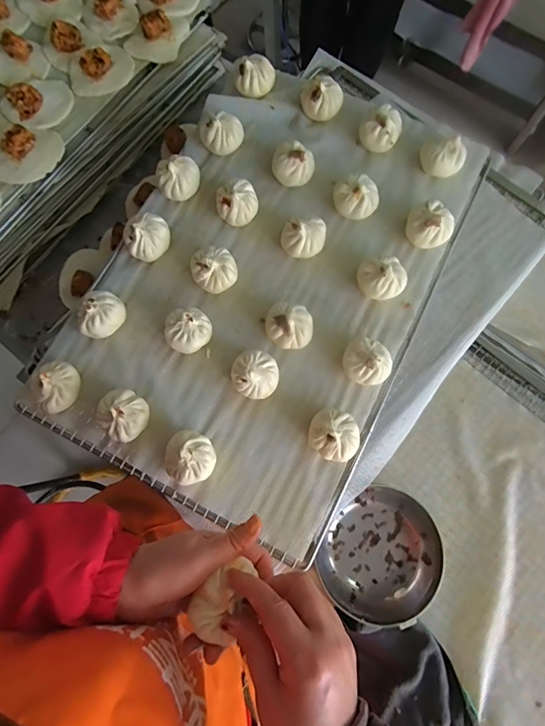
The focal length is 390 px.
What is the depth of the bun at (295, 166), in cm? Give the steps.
Edges: (293, 140), (293, 187)
Physical size ≈ 6.1 cm
Size in the image = 187 − 140 = 47 px
Depth = focal length × physical size ÷ size in the image = 390 × 6.1 ÷ 47 = 50.6 cm
